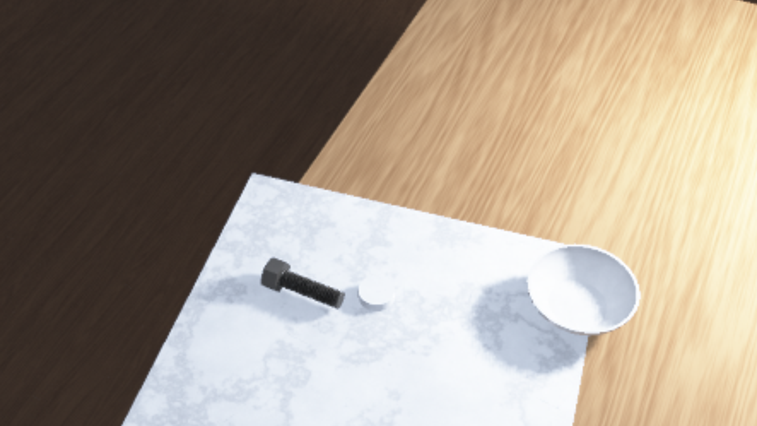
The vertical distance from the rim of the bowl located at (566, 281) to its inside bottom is 29 millimeters.
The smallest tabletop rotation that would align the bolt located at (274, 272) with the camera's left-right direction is 25 deg.
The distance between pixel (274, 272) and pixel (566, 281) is 308 millimeters.
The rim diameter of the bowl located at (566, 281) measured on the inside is 107 millimeters.
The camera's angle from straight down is 42 deg.
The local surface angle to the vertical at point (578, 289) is 89 deg.
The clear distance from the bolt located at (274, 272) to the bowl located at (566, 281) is 186 millimeters.
